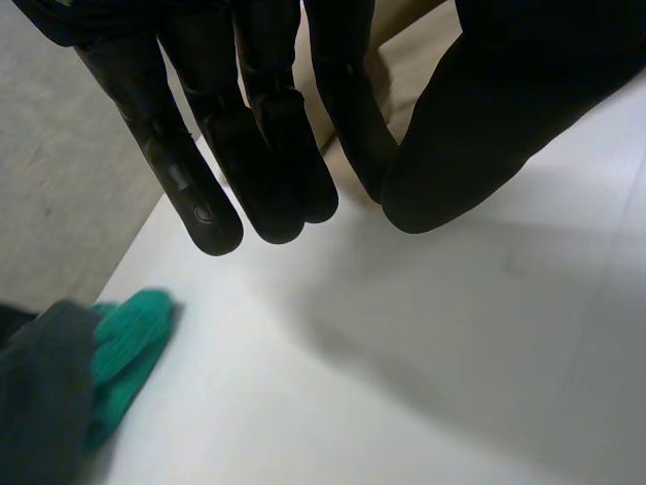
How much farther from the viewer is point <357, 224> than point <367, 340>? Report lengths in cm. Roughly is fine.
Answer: Around 4cm.
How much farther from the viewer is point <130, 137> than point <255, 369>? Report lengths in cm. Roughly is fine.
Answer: Around 34cm.
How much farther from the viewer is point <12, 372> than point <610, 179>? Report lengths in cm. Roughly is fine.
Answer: Around 10cm.
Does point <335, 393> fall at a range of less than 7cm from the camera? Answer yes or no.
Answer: No.
